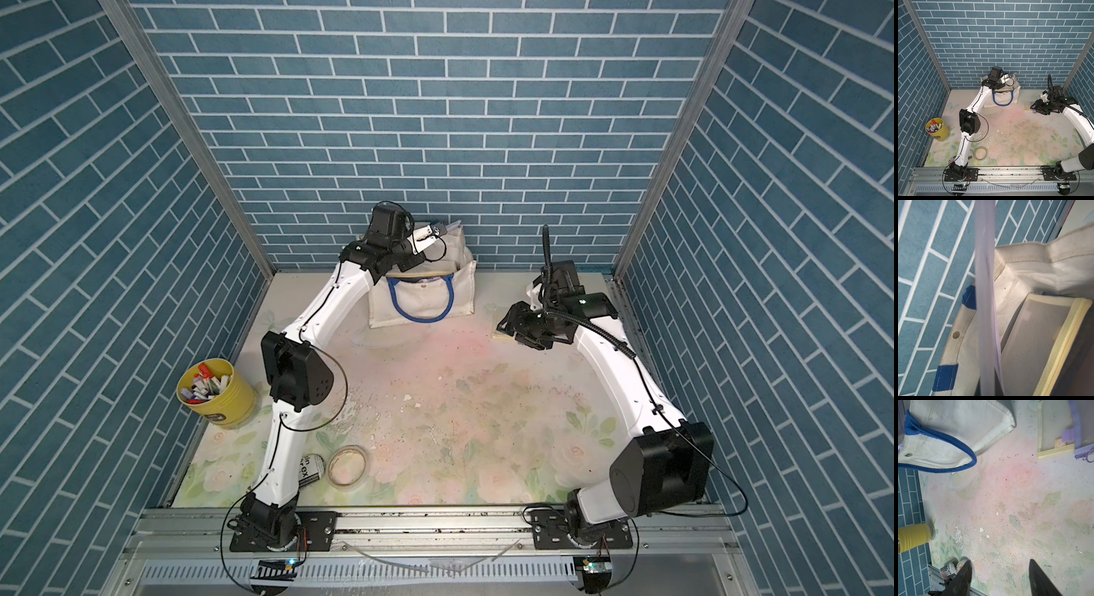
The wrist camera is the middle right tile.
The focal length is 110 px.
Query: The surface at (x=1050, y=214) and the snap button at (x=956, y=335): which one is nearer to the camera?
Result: snap button at (x=956, y=335)
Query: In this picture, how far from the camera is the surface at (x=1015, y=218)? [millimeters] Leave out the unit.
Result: 278
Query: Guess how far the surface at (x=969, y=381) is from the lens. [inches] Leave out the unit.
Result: 7.9
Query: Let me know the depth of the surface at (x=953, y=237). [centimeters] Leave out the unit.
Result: 20.0
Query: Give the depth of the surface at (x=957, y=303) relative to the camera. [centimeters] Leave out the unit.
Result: 24.6
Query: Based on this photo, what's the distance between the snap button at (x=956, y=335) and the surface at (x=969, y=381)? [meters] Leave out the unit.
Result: 0.092
